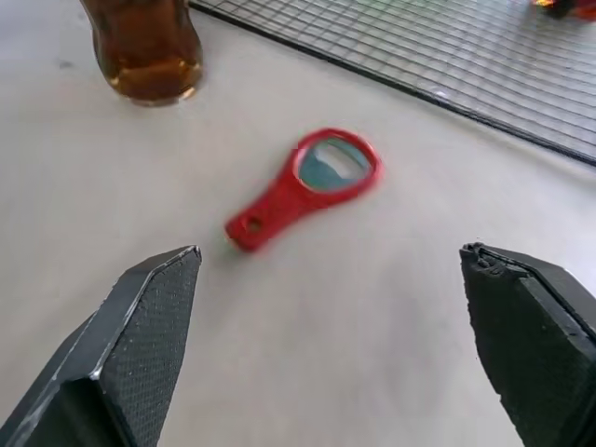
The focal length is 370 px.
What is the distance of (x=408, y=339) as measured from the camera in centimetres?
14.0

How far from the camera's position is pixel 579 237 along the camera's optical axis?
7.03 inches

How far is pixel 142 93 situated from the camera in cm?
20.6

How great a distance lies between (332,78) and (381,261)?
0.130 metres

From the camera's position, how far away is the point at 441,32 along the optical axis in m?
0.272

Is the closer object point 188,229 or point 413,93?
point 188,229

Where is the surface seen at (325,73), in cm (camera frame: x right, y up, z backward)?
(2.1, 9.6, -23.6)

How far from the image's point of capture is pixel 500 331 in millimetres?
80

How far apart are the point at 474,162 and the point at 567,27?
186mm

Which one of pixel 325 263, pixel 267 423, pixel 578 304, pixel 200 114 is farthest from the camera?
pixel 200 114

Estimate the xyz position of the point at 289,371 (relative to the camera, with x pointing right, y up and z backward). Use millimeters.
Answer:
(-2, -55, -136)

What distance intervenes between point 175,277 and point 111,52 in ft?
0.531

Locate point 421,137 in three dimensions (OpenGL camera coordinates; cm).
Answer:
(7.3, 4.9, -21.1)

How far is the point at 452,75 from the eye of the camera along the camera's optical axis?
0.242 metres

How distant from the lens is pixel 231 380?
13.0 cm

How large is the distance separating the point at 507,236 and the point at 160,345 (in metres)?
0.166

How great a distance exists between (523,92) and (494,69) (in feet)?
0.088

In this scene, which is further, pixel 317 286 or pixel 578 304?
pixel 317 286

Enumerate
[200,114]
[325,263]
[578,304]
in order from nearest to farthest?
1. [578,304]
2. [325,263]
3. [200,114]

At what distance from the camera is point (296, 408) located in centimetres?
12.9

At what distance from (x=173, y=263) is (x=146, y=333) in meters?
0.020

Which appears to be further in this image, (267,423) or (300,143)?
(300,143)

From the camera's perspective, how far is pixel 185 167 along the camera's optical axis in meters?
0.189
